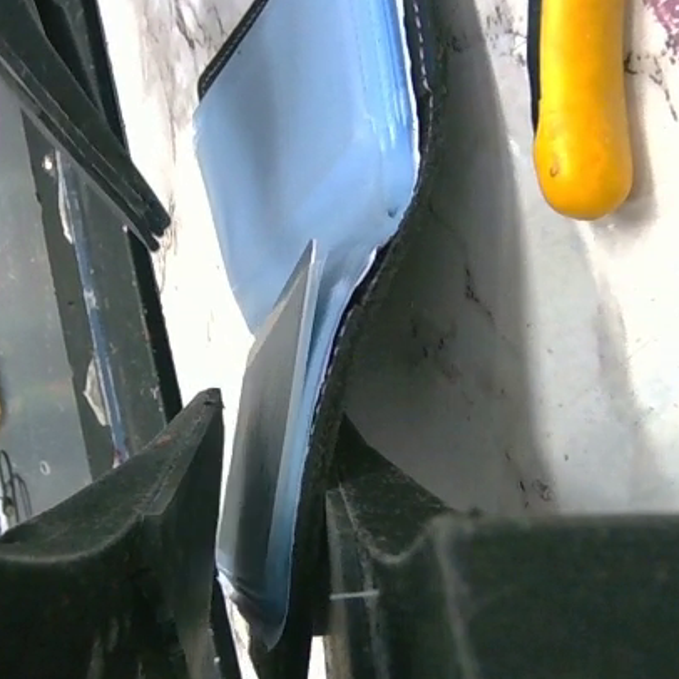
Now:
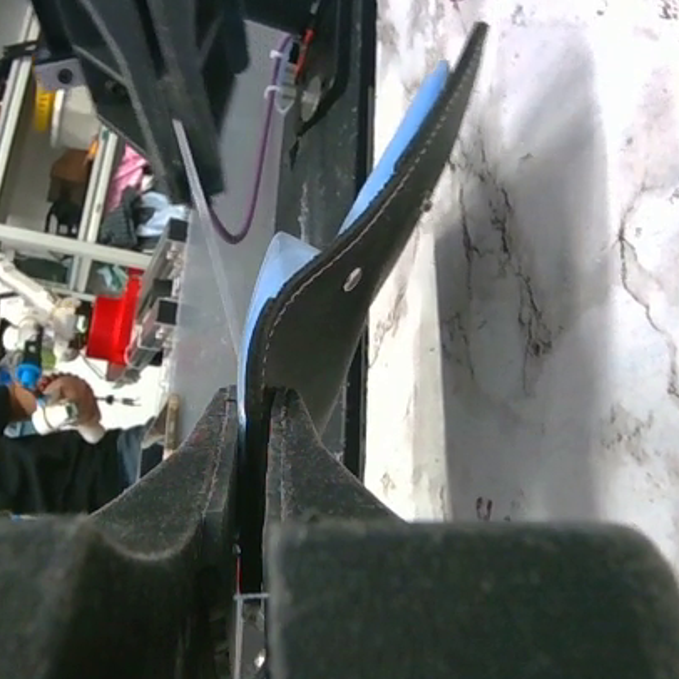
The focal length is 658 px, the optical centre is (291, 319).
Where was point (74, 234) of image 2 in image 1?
out of view
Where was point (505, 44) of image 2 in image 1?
out of view
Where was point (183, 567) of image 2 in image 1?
on the gripper
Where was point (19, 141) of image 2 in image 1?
out of view
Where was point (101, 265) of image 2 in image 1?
out of view
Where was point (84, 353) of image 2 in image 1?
out of view
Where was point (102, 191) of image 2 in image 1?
out of view
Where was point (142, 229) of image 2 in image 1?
out of view
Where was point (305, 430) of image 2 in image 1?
on the gripper
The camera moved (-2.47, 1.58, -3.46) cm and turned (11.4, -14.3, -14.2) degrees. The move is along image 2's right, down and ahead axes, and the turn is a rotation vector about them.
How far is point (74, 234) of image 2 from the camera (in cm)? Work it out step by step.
In image 1: out of view, so can't triangulate
Depth ≈ 229.0 cm
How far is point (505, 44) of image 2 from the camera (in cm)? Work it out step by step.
In image 1: out of view, so can't triangulate
Depth ≈ 24.0 cm
